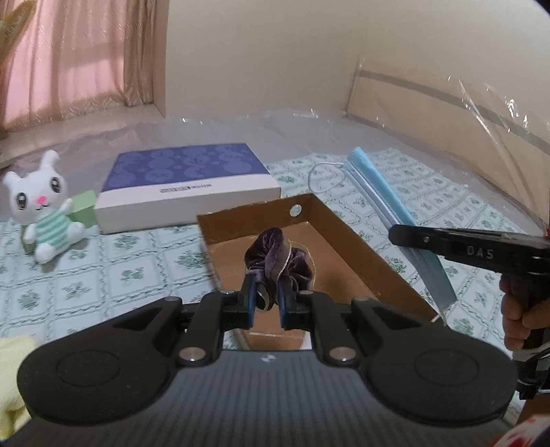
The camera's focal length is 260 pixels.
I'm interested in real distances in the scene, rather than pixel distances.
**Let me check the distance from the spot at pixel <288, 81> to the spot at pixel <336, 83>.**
~0.39 meters

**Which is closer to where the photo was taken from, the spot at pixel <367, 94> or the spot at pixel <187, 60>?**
The spot at pixel <187, 60>

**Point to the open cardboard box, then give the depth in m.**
<364, 248>, 0.36 meters

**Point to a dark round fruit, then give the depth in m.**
Not in view

